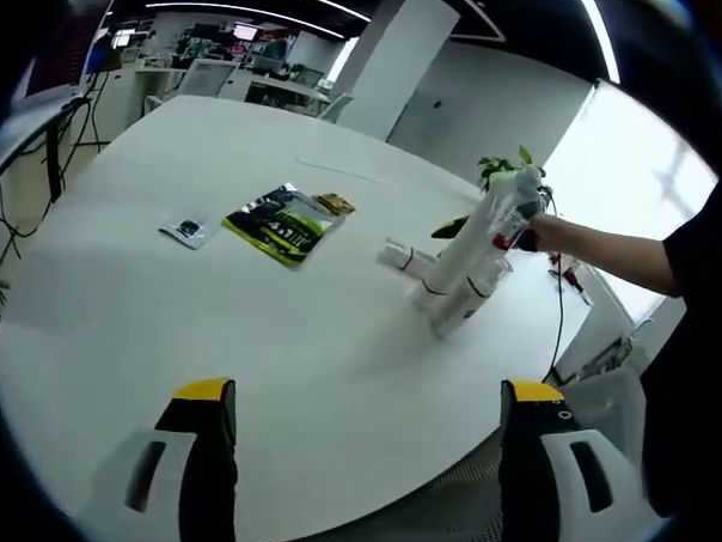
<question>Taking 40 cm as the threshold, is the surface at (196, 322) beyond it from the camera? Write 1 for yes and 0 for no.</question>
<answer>0</answer>
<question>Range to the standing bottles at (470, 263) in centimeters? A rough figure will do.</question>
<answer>around 27 cm</answer>
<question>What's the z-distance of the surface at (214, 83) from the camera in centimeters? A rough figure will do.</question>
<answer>around 114 cm</answer>
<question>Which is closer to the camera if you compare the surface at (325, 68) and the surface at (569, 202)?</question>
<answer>the surface at (569, 202)</answer>
